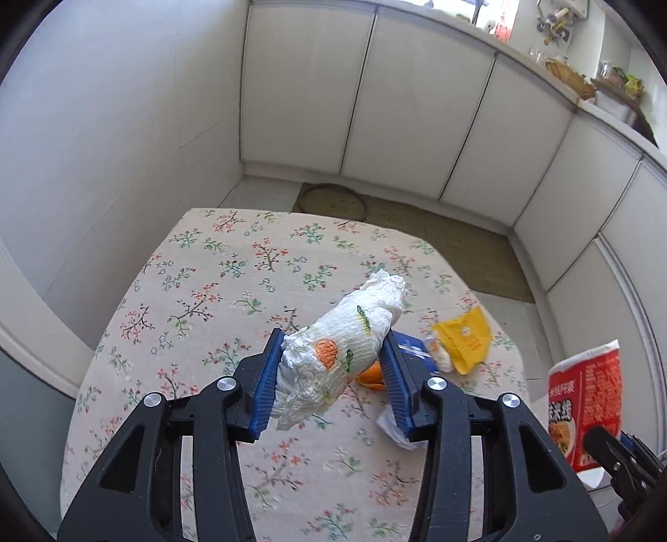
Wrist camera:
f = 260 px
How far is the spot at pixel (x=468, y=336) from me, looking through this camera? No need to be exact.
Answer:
0.32 meters or so.
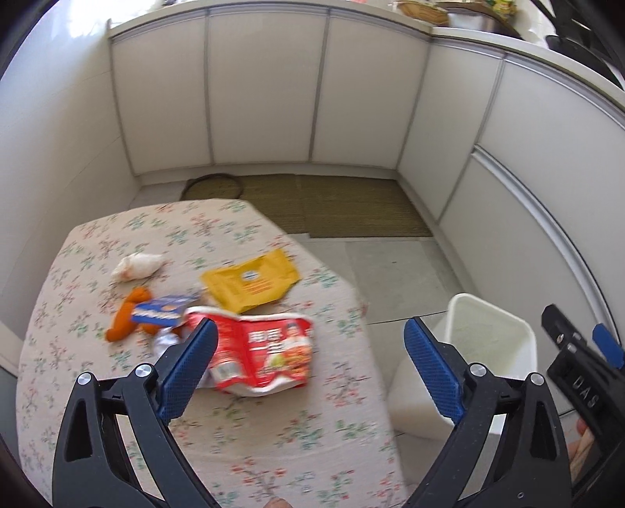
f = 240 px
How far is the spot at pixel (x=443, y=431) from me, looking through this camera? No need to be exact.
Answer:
0.27 meters or so.
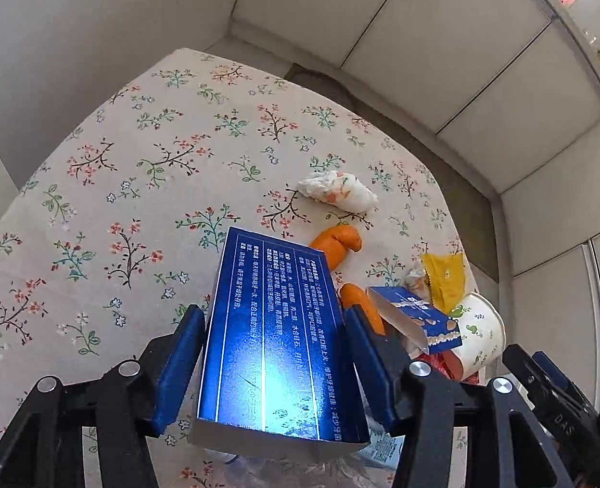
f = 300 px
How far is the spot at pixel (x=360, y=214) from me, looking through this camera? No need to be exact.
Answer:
0.34 meters or so.
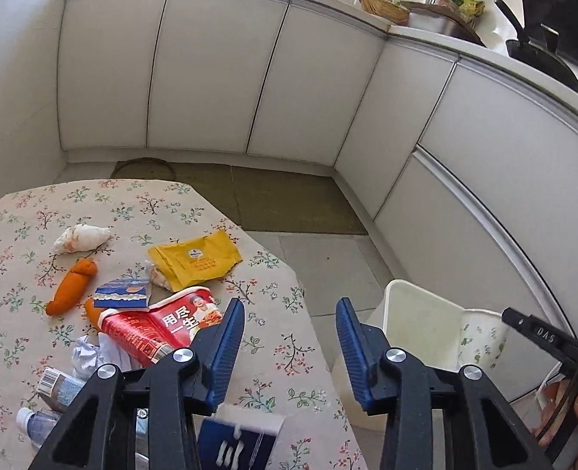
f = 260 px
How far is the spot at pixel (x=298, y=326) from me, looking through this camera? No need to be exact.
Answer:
0.33 meters or so.
